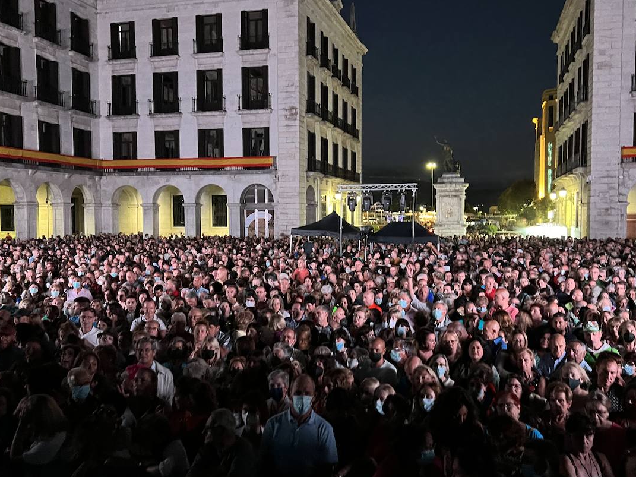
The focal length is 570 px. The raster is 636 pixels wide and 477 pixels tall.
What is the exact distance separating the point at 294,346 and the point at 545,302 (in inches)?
157

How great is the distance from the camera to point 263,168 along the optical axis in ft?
114

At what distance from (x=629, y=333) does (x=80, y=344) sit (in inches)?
262

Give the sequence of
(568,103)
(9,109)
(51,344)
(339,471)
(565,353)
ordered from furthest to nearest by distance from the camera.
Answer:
(568,103) > (9,109) > (51,344) > (565,353) > (339,471)

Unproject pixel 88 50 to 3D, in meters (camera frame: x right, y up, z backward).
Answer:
(-14.50, 11.89, -36.52)

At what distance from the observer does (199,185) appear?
119ft

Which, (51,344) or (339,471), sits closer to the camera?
(339,471)

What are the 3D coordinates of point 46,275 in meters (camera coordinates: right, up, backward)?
(-6.33, -0.88, -13.53)

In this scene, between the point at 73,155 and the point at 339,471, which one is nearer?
the point at 339,471

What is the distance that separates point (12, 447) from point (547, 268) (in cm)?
1243

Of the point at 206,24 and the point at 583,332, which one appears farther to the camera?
the point at 206,24

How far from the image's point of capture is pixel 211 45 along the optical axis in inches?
1385

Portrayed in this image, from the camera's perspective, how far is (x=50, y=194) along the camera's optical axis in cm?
3551

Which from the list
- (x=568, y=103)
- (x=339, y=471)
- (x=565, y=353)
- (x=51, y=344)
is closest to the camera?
(x=339, y=471)

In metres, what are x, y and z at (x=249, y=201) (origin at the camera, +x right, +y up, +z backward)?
(-4.39, 2.35, -36.65)

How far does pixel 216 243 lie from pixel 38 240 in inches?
322

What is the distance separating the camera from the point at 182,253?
62.4 feet

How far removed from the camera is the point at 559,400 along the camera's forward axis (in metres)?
4.62

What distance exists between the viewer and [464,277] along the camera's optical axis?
12386 millimetres

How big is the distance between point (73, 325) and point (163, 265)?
24.6ft

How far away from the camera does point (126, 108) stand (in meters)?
37.2

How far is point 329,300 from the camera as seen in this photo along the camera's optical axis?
10553 mm

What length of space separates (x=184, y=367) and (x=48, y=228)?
111ft
